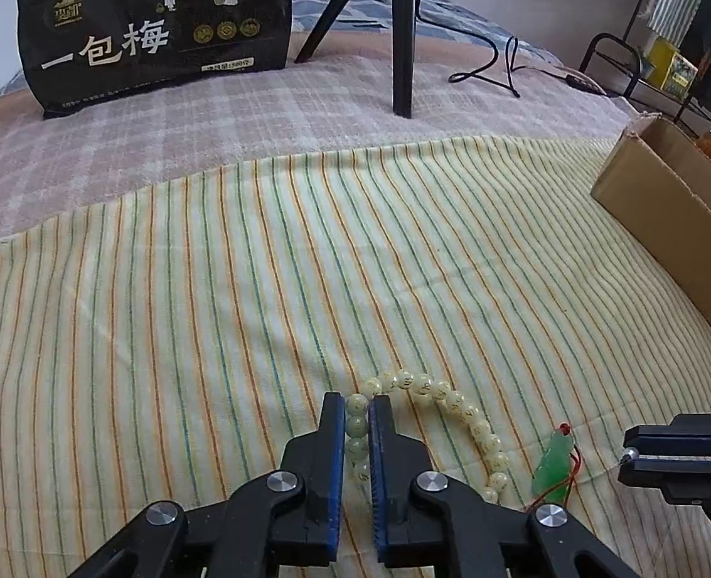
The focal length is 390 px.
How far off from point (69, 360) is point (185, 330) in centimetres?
5.2

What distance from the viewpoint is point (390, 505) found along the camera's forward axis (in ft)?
0.236

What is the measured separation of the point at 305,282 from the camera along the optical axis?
0.529 feet

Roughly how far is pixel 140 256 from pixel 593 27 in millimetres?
2465

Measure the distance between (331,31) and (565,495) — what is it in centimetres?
48.5

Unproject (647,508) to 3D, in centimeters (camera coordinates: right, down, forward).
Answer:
(13.4, 9.7, 11.6)

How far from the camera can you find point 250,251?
167 mm

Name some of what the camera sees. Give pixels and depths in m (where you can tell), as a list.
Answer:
- cream bead bracelet (468, 417)
- tripod (396, 6): 0.244 m
- green jade pendant (556, 464): 0.125 m
- black snack bag (157, 12): 0.217 m
- cardboard box (690, 219)

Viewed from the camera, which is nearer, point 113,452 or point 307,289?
point 113,452

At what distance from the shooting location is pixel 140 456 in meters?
0.107

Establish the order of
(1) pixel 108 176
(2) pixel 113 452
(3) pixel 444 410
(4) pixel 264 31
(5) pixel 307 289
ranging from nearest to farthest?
1. (2) pixel 113 452
2. (3) pixel 444 410
3. (5) pixel 307 289
4. (1) pixel 108 176
5. (4) pixel 264 31

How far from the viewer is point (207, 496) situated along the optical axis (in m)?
0.105

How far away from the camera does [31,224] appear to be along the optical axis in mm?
157

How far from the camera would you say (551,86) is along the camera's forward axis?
41.0cm

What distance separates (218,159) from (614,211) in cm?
27.2

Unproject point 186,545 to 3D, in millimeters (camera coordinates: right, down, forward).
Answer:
(-33, 50, 58)

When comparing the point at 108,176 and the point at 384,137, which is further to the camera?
the point at 384,137

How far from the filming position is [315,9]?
54.2 cm
